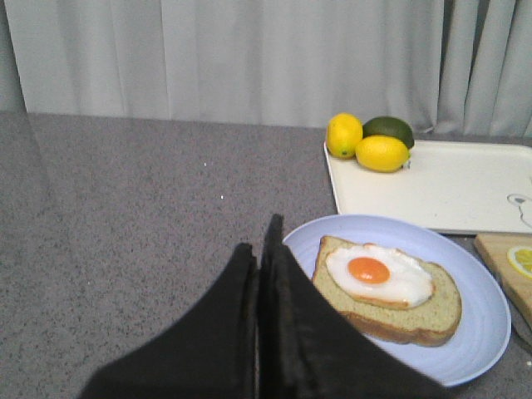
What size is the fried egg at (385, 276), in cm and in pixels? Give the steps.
True size ≈ 10.2 cm
Edge pixels: (326, 264), (433, 286)
Apparent size = √((433 - 326)² + (286 - 264)²) = 109 px
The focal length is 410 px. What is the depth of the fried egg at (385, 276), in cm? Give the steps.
Depth = focal length × true size / apparent size = 410 × 10.2 / 109 = 38.4 cm
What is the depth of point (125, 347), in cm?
36.0
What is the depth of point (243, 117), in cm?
80.0
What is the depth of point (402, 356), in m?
0.358
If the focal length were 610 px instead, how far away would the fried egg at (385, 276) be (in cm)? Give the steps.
Depth = focal length × true size / apparent size = 610 × 10.2 / 109 = 57.1 cm
